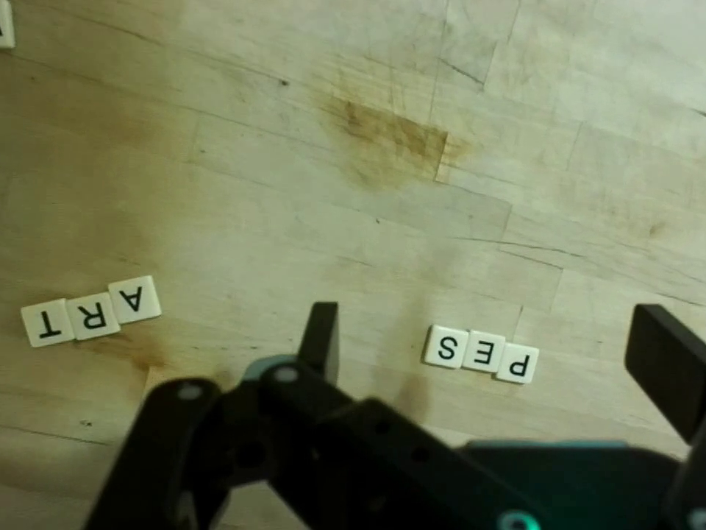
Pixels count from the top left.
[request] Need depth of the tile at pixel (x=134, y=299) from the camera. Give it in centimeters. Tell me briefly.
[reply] Looks like 24 cm.
